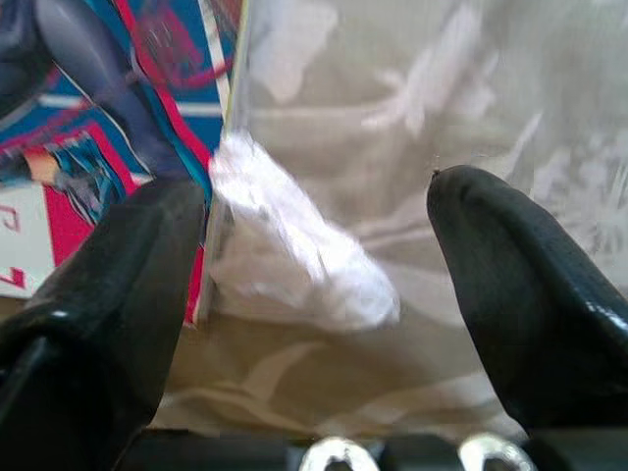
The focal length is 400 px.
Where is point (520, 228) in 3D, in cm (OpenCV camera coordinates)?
(3.5, -0.1, 6.5)

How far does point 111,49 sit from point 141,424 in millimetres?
128

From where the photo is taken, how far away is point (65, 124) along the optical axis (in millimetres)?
143

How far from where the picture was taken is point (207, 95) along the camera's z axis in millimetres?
138

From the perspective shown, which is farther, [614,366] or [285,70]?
[285,70]

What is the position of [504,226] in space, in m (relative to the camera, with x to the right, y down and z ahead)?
(0.033, -0.001, 0.068)

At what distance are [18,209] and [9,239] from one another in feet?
0.037

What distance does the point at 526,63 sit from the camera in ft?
0.457

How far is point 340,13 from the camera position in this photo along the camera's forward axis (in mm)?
142

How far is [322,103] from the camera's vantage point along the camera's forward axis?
13.8 centimetres

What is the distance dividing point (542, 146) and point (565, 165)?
0.034 feet

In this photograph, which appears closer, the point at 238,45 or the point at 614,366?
the point at 614,366

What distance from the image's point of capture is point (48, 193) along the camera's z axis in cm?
14.5

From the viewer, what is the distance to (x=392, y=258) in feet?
0.460

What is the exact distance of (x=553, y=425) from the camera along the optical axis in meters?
0.062

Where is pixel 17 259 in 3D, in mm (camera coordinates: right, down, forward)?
(-107, 10, 143)

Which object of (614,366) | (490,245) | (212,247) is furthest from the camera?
(212,247)

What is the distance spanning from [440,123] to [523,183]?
0.119 ft

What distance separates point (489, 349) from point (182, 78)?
0.127m

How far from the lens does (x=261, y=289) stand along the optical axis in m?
0.132

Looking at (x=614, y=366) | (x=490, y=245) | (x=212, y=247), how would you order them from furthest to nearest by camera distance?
(x=212, y=247), (x=490, y=245), (x=614, y=366)

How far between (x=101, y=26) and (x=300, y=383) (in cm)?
15.0

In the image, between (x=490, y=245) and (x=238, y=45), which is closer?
(x=490, y=245)
